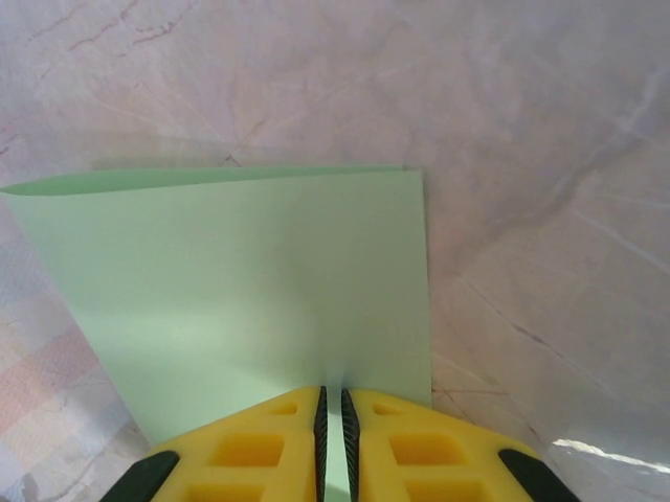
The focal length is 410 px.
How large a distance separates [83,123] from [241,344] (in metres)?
0.061

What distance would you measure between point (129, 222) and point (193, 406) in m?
0.060

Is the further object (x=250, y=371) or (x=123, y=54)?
(x=250, y=371)

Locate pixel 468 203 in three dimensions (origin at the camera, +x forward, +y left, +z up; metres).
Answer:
(0.060, -0.020, 0.007)

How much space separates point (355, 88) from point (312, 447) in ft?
0.183

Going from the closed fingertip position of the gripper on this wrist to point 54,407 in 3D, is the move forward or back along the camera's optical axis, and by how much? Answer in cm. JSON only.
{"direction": "forward", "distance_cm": 9.7}

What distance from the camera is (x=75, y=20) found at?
0.259ft

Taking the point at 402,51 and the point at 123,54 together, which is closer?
the point at 402,51

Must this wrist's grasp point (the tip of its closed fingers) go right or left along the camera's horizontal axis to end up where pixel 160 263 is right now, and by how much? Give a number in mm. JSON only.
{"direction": "left", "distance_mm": 39}

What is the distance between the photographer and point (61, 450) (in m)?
0.218

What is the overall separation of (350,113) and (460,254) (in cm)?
2.8

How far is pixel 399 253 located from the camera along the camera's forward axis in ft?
0.223

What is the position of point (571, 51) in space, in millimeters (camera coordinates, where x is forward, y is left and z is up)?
(47, -28, 23)

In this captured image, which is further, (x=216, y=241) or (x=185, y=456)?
(x=216, y=241)

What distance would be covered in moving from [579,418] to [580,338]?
0.016 meters

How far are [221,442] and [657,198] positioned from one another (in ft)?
0.235

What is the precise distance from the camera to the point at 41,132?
0.100 m

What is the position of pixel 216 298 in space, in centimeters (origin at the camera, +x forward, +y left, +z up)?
(9.1, 2.5, -1.0)

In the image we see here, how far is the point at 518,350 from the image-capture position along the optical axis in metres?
0.067

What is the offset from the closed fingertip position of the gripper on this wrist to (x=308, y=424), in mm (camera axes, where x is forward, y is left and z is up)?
(-21, 5, 5)

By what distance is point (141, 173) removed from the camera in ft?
0.290

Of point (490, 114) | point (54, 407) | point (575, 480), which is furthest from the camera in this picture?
point (54, 407)

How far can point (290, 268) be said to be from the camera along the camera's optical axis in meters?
0.078

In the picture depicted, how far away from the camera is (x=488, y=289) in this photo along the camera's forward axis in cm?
6.5

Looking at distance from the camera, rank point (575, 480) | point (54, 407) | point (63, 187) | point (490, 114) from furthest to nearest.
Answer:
point (54, 407) → point (63, 187) → point (575, 480) → point (490, 114)

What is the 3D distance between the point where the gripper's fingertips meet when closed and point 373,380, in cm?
1.5

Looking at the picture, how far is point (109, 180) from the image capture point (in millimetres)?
91
